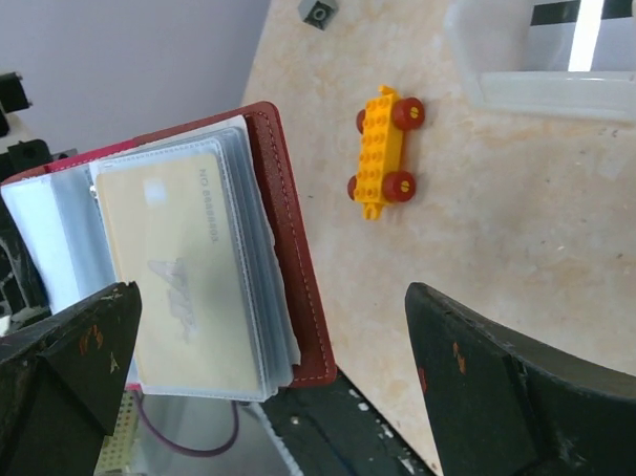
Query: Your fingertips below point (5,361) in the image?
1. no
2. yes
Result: 1
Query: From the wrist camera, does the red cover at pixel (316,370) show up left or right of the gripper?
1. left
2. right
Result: 2
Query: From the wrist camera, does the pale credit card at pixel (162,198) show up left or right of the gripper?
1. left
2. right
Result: 1
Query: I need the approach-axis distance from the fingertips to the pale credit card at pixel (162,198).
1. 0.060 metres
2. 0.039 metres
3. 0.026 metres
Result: 3
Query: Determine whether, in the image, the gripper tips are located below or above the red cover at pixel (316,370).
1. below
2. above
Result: 2
